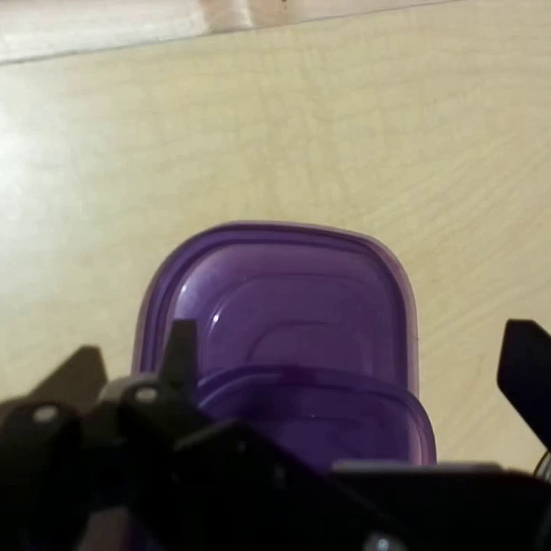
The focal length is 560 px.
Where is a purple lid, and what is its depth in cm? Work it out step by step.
Pixel: (294, 291)
Edges: (276, 364), (288, 225)
Size in the image = √((288 - 276)² + (364 - 225)²) = 140 px
Actual size ≈ 6.1 cm
Depth = focal length × actual size / size in the image = 560 × 6.1 / 140 = 24.4 cm
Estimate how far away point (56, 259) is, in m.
0.190
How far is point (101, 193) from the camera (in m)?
0.200
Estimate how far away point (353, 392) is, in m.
0.252
